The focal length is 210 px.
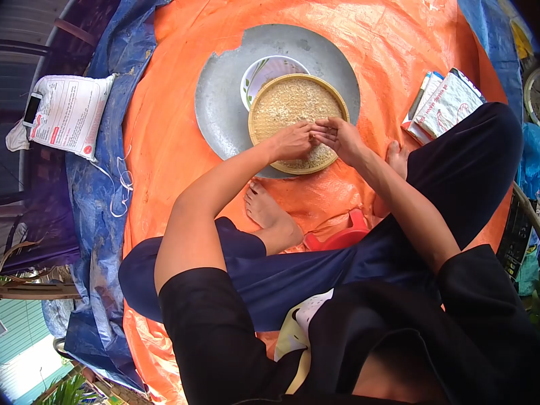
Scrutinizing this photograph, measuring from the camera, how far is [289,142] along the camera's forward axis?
0.466 metres

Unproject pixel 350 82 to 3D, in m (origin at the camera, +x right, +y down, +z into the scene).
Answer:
(0.240, -0.345, 0.498)

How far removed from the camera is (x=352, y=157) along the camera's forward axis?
1.248 ft

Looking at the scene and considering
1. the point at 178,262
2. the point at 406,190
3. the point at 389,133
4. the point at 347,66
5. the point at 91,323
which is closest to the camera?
the point at 178,262

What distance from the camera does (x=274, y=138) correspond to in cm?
47.0

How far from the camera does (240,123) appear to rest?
612 millimetres

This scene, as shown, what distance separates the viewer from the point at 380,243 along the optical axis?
369 mm

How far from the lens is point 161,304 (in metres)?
0.177

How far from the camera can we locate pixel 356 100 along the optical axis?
509 millimetres

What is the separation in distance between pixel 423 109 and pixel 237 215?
2.217 ft

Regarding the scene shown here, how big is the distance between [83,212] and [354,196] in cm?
123.1

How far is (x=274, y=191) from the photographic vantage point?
0.631 metres

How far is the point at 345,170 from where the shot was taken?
604mm

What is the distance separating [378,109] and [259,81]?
373 millimetres

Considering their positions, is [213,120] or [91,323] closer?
[213,120]

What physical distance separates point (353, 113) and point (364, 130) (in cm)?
6.4

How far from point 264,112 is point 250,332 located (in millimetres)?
502

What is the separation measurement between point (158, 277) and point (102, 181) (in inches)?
33.81

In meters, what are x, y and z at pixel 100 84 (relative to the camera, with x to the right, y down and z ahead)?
(-0.756, -0.530, 0.580)

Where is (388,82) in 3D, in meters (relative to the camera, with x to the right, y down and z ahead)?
(0.372, -0.360, 0.481)

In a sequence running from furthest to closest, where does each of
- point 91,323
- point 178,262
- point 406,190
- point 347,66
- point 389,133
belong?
1. point 91,323
2. point 389,133
3. point 347,66
4. point 406,190
5. point 178,262

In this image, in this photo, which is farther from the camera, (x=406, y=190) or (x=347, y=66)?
(x=347, y=66)
